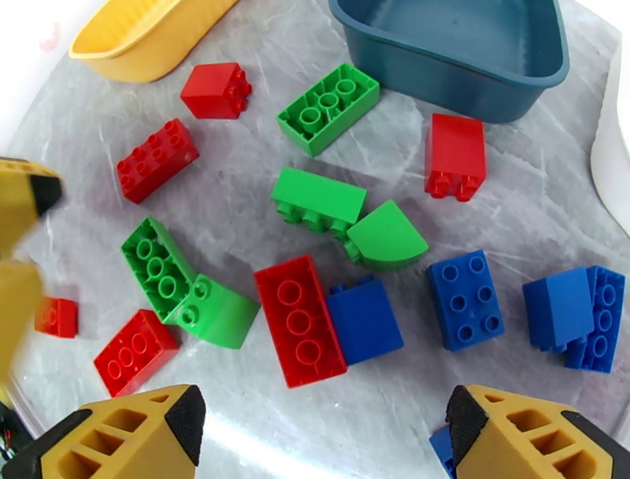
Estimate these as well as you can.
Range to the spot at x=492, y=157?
0.196 meters
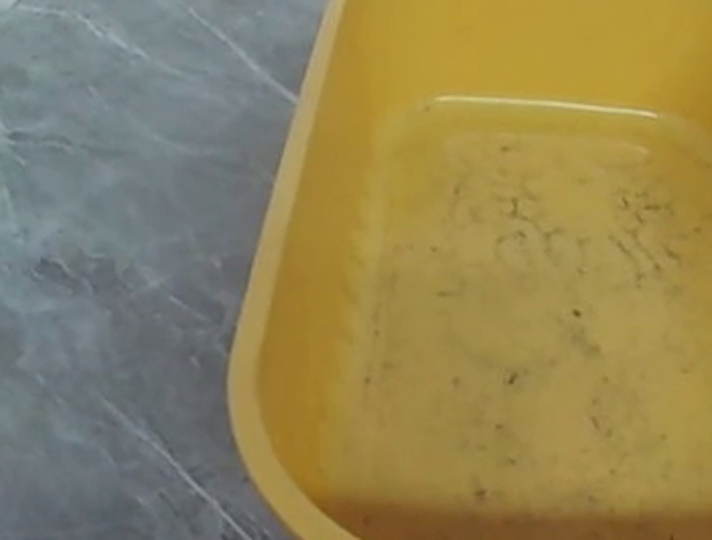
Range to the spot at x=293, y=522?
0.136 meters
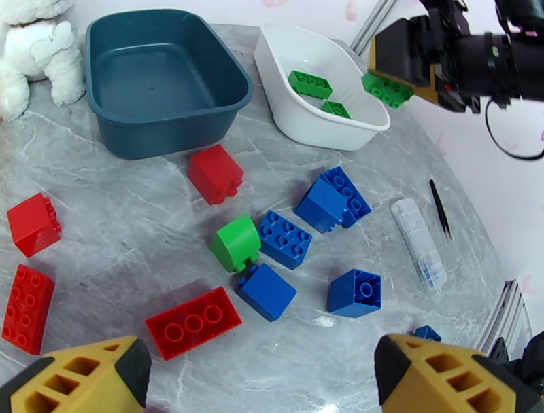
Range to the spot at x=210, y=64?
0.320 meters
